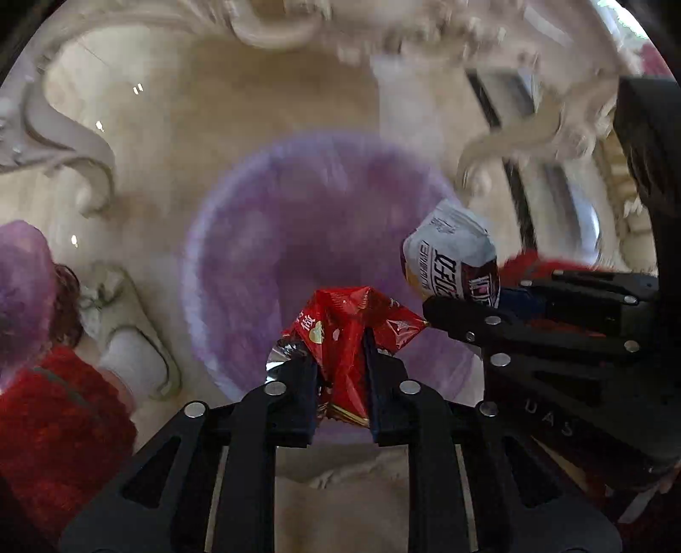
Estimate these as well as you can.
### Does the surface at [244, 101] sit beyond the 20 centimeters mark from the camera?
yes

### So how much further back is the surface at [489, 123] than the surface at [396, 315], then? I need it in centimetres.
47.9

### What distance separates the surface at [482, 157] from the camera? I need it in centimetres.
39.3

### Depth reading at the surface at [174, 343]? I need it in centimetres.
33.7

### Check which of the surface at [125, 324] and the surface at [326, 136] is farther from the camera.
surface at [125, 324]

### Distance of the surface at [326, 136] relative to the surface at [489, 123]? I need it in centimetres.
72.1

